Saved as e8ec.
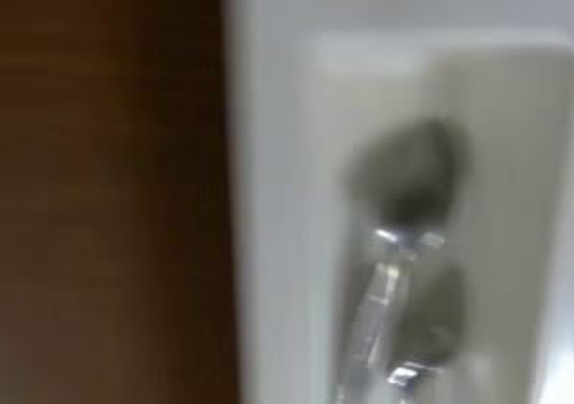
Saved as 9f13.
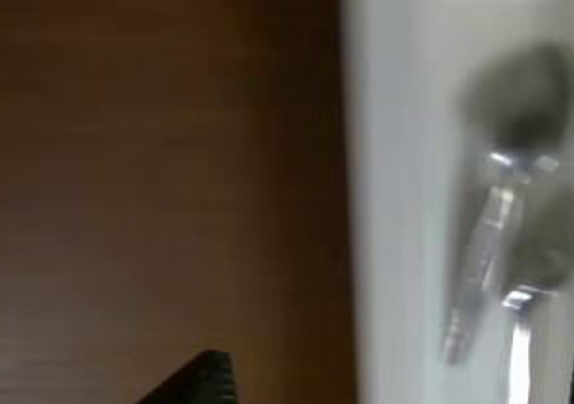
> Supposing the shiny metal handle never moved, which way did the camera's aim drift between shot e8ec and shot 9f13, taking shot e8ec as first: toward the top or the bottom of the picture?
the bottom
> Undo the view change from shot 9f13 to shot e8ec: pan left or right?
left
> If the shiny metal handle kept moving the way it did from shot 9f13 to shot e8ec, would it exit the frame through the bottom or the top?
the bottom
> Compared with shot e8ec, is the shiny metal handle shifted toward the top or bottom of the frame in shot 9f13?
top
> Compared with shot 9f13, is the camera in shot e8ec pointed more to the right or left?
right
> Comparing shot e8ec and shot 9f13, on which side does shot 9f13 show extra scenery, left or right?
left
